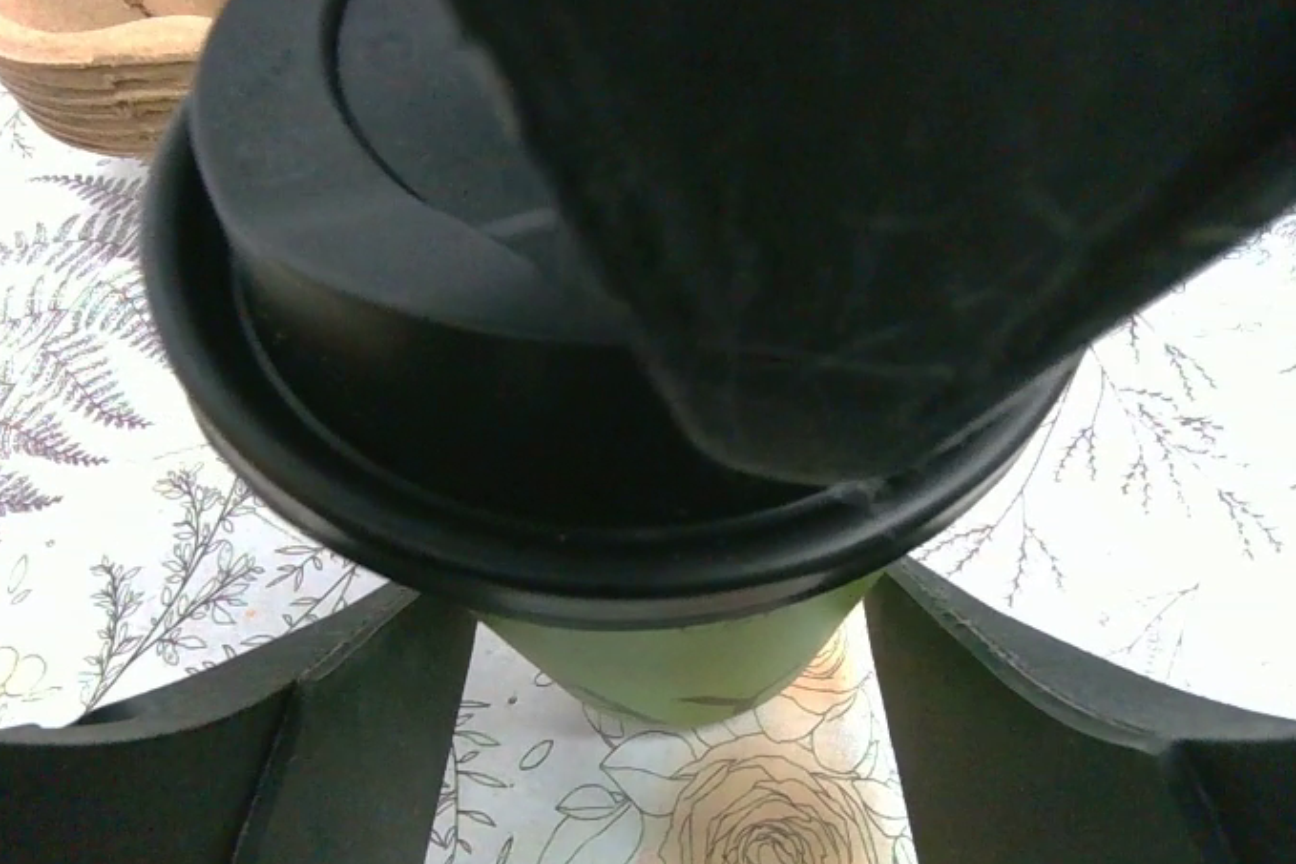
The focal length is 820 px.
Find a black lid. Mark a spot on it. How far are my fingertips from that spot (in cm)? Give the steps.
Where the fingertips would meet: at (673, 554), depth ~ 14.9 cm
Black lid: at (430, 405), depth ~ 5.8 cm
Forward = object depth - fingertip depth = 5.8 - 14.9 = -9.1 cm
Right of the fingertips ~ -1.6 cm
Down from the fingertips ~ -2.2 cm
Distance = sqrt(forward**2 + right**2 + down**2) = sqrt((-9.1)**2 + (-1.6)**2 + (-2.2)**2) = 9.5 cm
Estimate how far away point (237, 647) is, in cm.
17.2
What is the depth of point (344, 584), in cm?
17.9
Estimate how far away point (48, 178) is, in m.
0.250
